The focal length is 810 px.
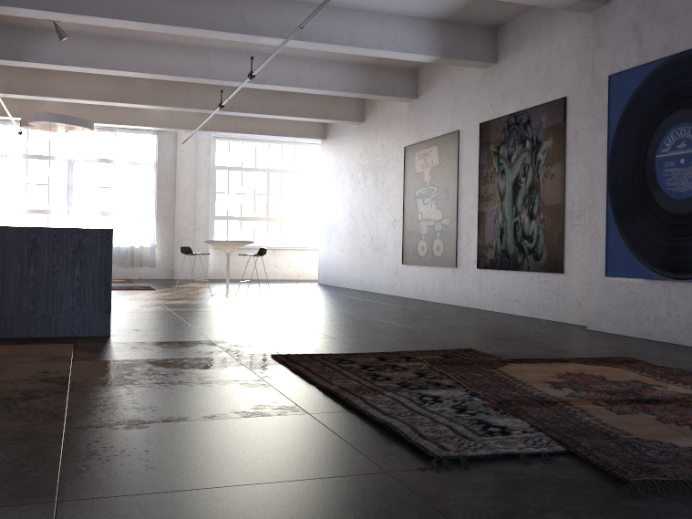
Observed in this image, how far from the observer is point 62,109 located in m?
17.6

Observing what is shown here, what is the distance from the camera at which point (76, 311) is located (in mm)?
7349

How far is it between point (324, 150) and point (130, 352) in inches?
539

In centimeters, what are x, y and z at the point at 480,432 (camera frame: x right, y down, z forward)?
(59, 75, 348)

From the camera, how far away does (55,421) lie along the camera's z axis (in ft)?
12.4

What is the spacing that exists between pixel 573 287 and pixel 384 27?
424cm

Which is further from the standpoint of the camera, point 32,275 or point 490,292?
point 490,292

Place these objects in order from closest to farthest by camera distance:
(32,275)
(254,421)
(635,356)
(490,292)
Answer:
(254,421), (635,356), (32,275), (490,292)

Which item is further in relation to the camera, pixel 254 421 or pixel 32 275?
pixel 32 275

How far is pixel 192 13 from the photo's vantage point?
9.89 metres

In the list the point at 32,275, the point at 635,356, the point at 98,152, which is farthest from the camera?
the point at 98,152

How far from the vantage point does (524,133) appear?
10.4 meters

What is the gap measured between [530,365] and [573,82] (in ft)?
16.1

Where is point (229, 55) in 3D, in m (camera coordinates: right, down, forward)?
(-1.85, -3.25, 12.95)

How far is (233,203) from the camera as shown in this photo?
2183 centimetres

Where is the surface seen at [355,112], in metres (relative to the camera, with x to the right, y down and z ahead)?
(0.19, -3.03, 16.62)

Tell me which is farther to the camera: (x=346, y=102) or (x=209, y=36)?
(x=346, y=102)

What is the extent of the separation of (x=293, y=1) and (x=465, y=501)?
8737mm

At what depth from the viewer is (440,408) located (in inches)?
160

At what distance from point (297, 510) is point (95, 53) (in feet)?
36.7

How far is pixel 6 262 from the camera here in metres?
7.18

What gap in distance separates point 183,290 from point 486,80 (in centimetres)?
724

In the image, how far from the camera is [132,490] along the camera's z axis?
2730 mm
